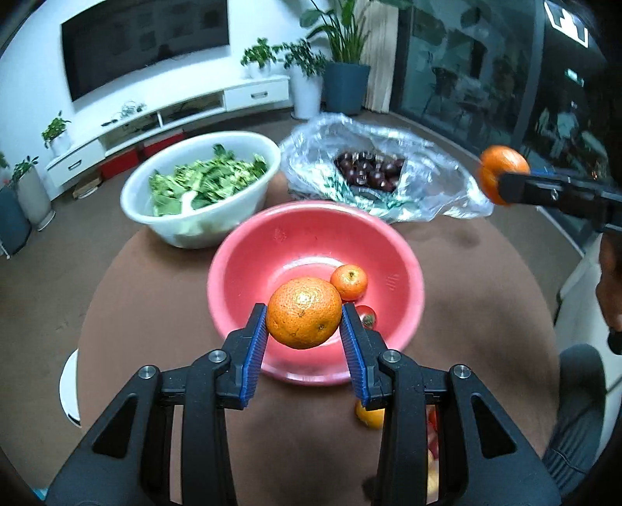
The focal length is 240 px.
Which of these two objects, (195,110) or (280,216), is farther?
(195,110)

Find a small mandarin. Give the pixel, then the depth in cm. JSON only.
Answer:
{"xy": [349, 282], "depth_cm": 23.9}

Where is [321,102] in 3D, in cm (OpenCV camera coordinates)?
(17.3, -143.1, 201.9)

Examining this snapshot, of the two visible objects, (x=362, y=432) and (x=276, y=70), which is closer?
(x=362, y=432)

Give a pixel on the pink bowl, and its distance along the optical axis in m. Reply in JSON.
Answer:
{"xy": [241, 249], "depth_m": 0.240}

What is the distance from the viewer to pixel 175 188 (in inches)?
11.92

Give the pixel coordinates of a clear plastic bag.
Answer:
(439, 183)

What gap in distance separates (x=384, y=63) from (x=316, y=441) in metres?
2.77

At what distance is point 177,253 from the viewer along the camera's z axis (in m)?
0.30

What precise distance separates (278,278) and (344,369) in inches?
5.44

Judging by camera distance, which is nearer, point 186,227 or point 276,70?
point 186,227

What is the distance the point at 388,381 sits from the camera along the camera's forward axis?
0.07 meters

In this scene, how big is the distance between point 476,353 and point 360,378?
23.6 centimetres

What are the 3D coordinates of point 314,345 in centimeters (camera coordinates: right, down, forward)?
(0.5, 4.5, 10.8)

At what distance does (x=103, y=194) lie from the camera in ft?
4.18

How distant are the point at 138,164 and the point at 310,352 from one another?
201.0 centimetres

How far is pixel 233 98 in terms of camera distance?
1481 millimetres

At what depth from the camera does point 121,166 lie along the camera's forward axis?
141.0 centimetres

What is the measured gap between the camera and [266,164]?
1.076 feet

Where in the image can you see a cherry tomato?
(366,316)

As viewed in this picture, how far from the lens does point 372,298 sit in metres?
0.25
